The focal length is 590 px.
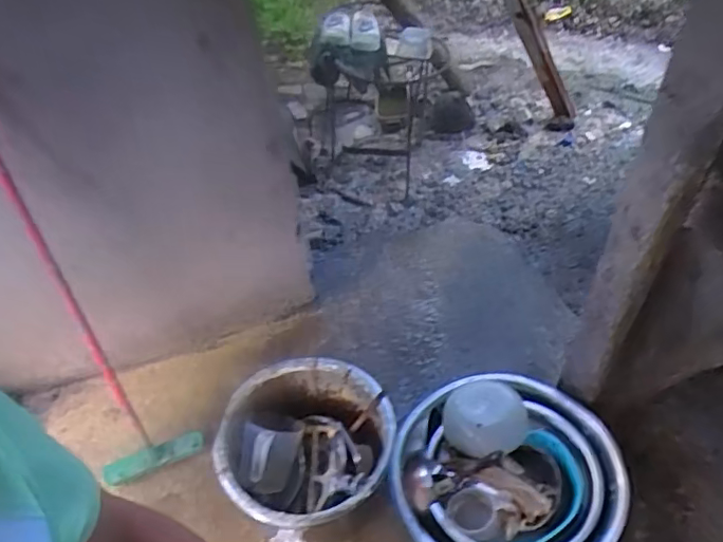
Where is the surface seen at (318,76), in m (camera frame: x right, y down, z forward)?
(-0.171, -0.764, 2.343)

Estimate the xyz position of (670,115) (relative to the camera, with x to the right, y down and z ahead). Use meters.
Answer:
(0.443, -0.222, 0.861)

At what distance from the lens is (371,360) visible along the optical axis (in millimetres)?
1625

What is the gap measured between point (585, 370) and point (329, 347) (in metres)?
0.708

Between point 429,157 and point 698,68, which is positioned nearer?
point 698,68

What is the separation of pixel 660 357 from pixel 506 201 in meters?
0.940

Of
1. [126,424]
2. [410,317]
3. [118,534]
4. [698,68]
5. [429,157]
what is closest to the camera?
[118,534]

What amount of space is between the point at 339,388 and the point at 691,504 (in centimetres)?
78.6

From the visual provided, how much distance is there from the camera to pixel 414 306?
1743mm

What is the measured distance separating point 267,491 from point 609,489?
67.5 centimetres

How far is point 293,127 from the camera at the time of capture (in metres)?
2.499

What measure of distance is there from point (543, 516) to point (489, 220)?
3.635ft

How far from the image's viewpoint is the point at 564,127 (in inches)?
93.80

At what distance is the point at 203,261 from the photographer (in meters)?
1.654

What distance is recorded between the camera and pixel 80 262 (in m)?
1.415

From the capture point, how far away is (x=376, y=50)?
2.105 m

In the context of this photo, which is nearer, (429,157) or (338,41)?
(338,41)

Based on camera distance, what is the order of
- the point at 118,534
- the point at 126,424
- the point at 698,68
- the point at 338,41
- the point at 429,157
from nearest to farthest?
the point at 118,534
the point at 698,68
the point at 126,424
the point at 338,41
the point at 429,157

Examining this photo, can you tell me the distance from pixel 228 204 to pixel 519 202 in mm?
1055

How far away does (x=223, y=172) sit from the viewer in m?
1.468

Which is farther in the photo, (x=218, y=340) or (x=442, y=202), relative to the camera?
(x=442, y=202)

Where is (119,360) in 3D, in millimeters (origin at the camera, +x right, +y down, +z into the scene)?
(-658, 245, 1579)

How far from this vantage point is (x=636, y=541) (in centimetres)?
121.7
